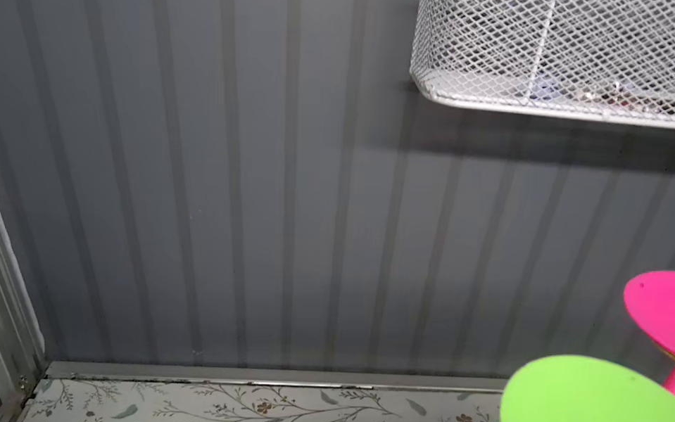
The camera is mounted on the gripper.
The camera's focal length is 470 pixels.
What's the distance to the surface at 318,337 from the camera position?
[1] 105cm [2] 59cm [3] 333cm [4] 187cm
[2] 59cm

What's the distance to the surface at 212,392 from the camera position?
[1] 54cm [2] 24cm [3] 36cm [4] 82cm
[1] 54cm

What's the distance to the surface at 55,143 from the camera position?
[1] 128cm [2] 48cm [3] 78cm [4] 29cm
[2] 48cm

What's the distance to the surface at 337,119 from the camera position?
[1] 24cm [2] 47cm
[2] 47cm

